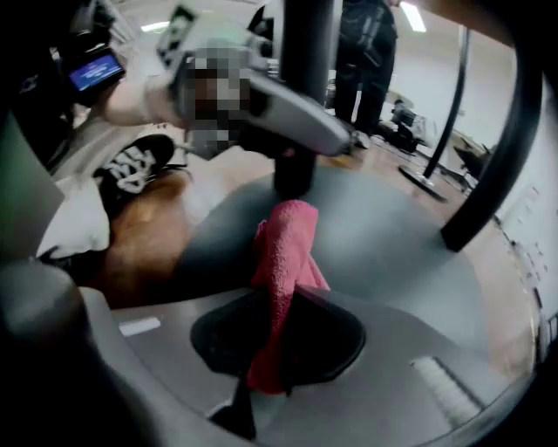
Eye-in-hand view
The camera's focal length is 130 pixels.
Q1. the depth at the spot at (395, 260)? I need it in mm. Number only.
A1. 145

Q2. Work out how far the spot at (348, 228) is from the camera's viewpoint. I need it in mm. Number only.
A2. 180

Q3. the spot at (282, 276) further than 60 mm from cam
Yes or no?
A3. yes

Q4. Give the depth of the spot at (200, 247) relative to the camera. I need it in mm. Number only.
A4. 140

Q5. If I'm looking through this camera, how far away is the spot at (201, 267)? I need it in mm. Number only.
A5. 124

